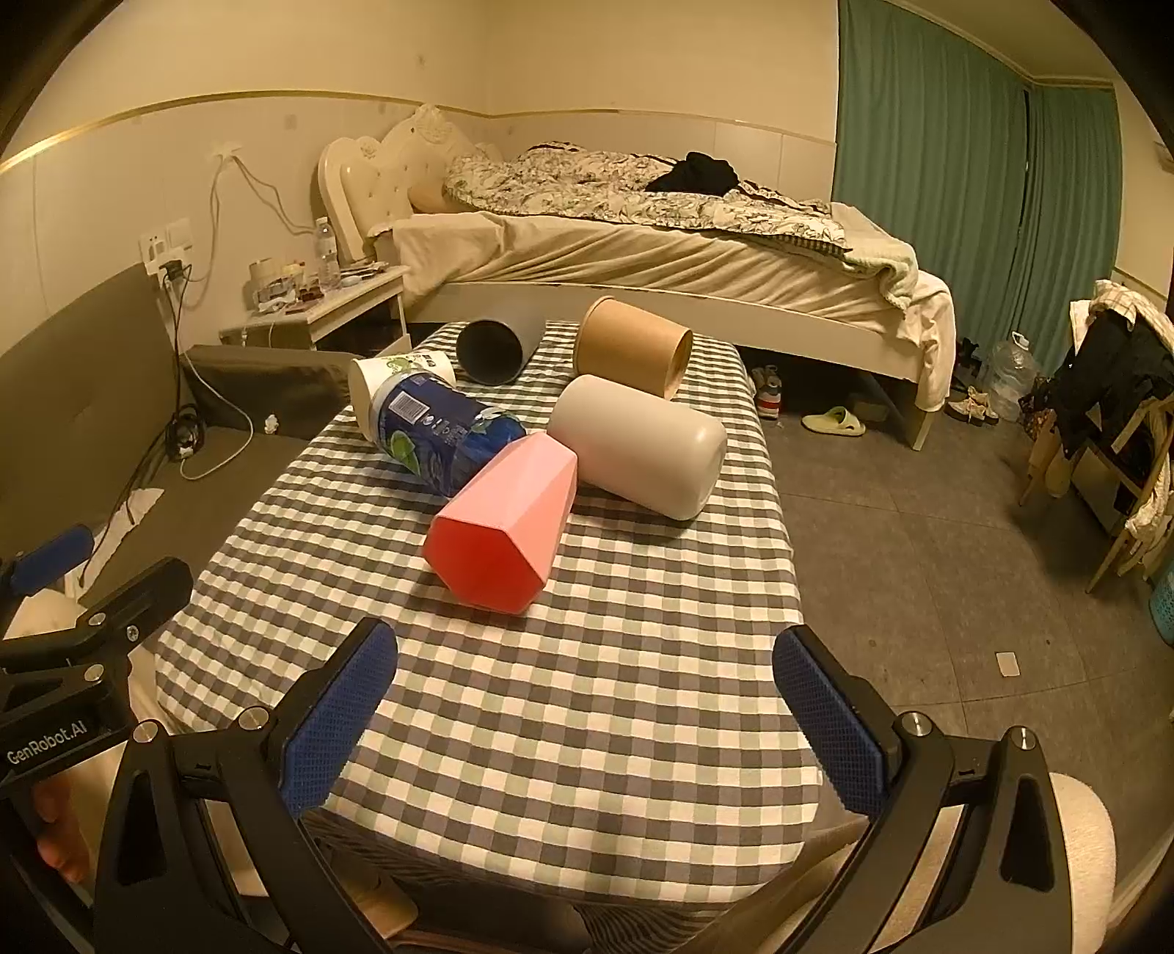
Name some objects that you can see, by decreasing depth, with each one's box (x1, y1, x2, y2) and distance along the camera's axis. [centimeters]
1. green slipper: [802, 406, 866, 437]; 138.1 cm
2. bed: [318, 106, 955, 450]; 115.7 cm
3. white nightstand: [220, 266, 411, 354]; 94.2 cm
4. clear plastic bottle: [315, 216, 340, 291]; 91.7 cm
5. tan cup: [574, 296, 693, 399]; 37.7 cm
6. white cylindrical container: [348, 350, 456, 441]; 31.2 cm
7. blue plastic package: [373, 371, 526, 498]; 25.9 cm
8. white cylindrical container: [547, 375, 727, 520]; 25.8 cm
9. pink hexagonal cup: [423, 432, 577, 614]; 20.4 cm

